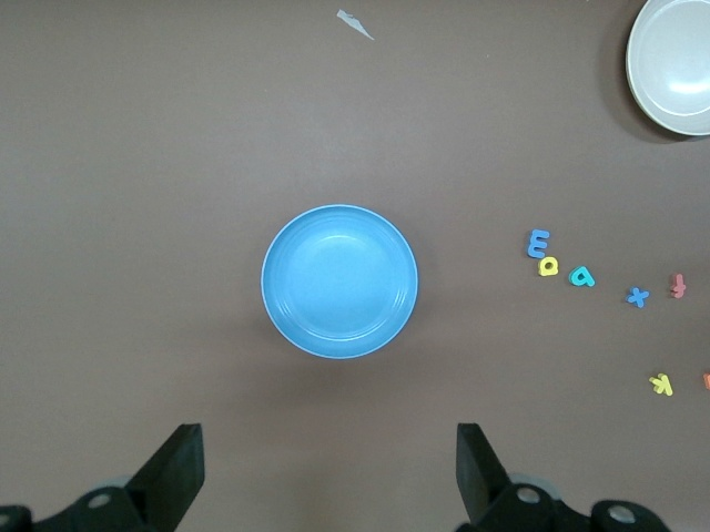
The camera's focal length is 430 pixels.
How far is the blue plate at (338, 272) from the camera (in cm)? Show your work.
Physical size ≈ 19.6 cm
Opposite edges: (262, 282), (417, 282)
Apparent size = 417 − 262 = 155 px
Depth = focal length × physical size / apparent size = 430 × 19.6 / 155 = 54.4 cm
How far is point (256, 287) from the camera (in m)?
0.563
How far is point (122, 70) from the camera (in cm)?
52.1
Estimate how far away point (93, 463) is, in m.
0.582
